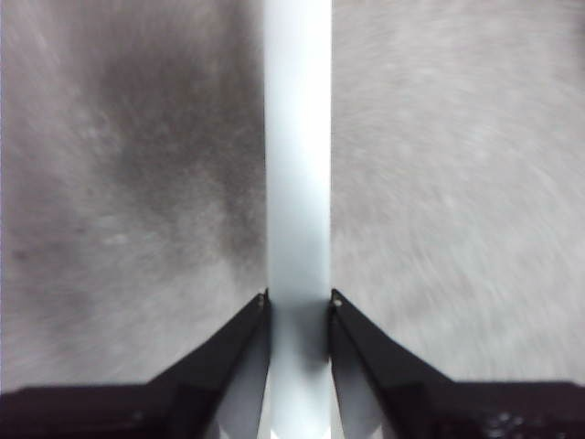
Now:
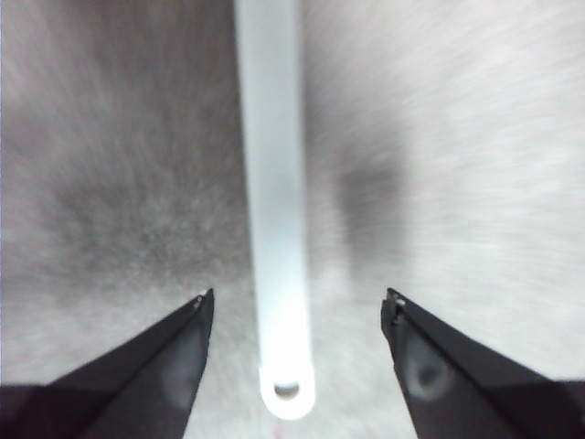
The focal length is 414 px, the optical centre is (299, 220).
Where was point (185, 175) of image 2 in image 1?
[229, 184]
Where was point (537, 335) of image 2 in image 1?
[496, 263]
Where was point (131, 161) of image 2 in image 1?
[193, 180]
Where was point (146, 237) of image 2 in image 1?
[210, 228]
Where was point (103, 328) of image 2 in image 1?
[191, 293]
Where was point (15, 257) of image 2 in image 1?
[128, 253]
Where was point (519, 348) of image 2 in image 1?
[485, 274]
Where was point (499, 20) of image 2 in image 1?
[422, 48]
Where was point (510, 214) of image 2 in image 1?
[457, 178]
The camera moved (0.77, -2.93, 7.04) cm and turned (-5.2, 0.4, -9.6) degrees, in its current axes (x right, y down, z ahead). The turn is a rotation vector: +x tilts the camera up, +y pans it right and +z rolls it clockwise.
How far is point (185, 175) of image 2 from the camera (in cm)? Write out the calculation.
In image 1: (229, 184)
Lens distortion: small
Without the rotation = (229, 184) rotated by (5.2, -0.4, 9.6) degrees = (235, 134)
Shift in x = 235 - 185 = 50 px
Pixels from centre = 235 - 299 = -64 px
Depth = (focal length * move right - pixels from centre * move ahead) / shift = (414 * 0.77 - (-64) * 7.04) / 50 = (318.78 - (-450.56)) / 50 = 769.34 / 50 = 15.4 cm
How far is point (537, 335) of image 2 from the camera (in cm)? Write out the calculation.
In image 1: (496, 263)
Lens distortion: small
Without the rotation = (496, 263) rotated by (5.2, -0.4, 9.6) degrees = (484, 257)
Shift in y = 257 - 335 = -78 px
Pixels from centre = 257 - 220 = 37 px
Depth = (focal length * move down - pixels from centre * move ahead) / shift = (414 * (-2.93) - 37 * 7.04) / (-78) = (-1213.02 - 260.48) / (-78) = -1473.5 / (-78) = 18.9 cm
